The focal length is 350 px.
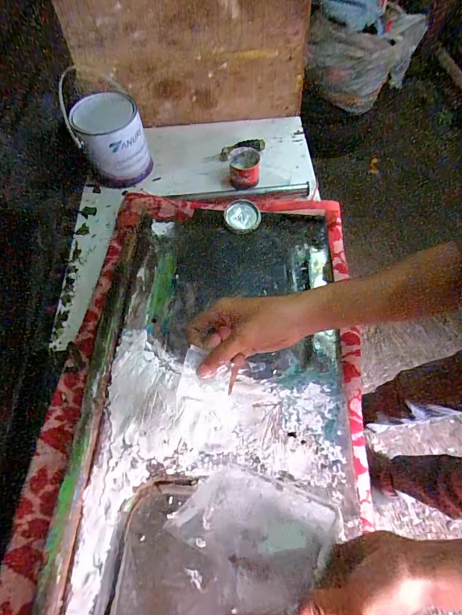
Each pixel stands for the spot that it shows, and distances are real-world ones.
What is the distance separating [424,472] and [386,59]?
1652mm

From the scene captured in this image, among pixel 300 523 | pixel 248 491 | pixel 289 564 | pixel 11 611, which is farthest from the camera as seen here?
pixel 11 611

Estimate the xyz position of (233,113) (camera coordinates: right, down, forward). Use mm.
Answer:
(5, -515, 903)

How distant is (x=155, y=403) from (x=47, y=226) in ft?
1.576

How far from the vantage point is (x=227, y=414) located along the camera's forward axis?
1.682 ft

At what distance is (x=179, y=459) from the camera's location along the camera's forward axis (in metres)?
0.483

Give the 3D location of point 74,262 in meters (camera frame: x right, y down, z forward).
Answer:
(-0.332, -0.096, 0.734)

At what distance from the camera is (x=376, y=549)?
32.1 centimetres

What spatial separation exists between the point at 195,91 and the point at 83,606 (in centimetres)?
97.7

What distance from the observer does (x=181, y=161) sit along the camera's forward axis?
0.853 meters

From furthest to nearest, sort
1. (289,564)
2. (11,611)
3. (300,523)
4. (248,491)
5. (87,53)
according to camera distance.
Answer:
(87,53), (11,611), (248,491), (300,523), (289,564)

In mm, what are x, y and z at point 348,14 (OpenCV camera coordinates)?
(482, -1204, 1385)

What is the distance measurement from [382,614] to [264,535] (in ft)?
0.400

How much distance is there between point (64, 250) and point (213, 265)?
34.9 centimetres

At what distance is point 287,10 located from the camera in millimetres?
759

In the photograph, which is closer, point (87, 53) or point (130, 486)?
point (130, 486)

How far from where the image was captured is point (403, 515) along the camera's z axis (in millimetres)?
1075

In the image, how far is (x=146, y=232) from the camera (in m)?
0.644

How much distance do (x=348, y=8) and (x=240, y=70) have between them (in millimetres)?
986

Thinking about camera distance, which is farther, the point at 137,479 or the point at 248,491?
the point at 137,479

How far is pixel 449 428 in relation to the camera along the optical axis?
3.844 feet

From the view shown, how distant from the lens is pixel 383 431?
1188mm

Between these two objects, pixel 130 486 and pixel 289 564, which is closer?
pixel 289 564
